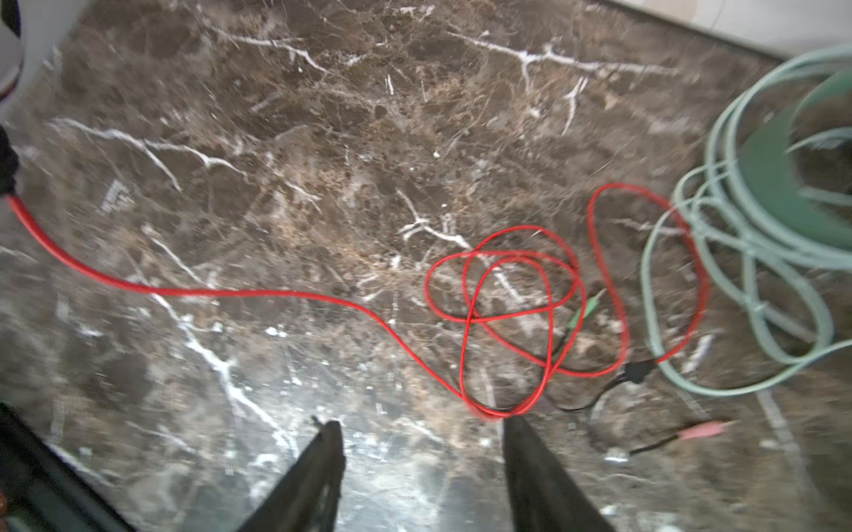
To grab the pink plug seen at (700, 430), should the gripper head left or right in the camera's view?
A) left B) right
B
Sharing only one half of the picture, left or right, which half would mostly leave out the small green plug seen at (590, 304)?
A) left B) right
A
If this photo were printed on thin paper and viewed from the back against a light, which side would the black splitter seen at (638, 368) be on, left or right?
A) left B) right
A
